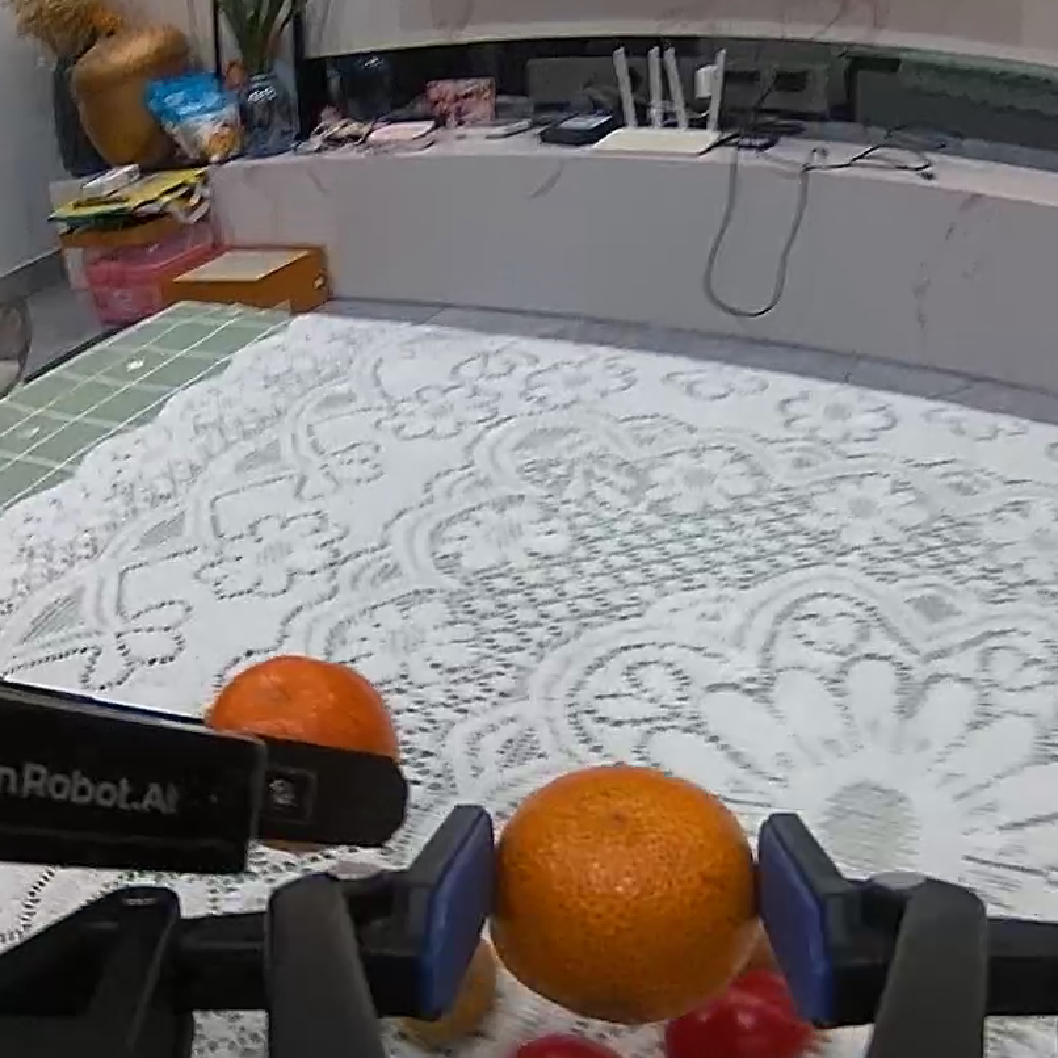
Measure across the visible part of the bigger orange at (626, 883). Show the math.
True size ~ 3.8 cm
Endpoints: (616, 1021), (636, 768)
Size in pixels = sqrt((636 - 616)**2 + (1021 - 768)**2) = 254 px
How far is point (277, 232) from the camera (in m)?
1.904
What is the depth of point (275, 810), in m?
0.160
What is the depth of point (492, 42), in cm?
177.8
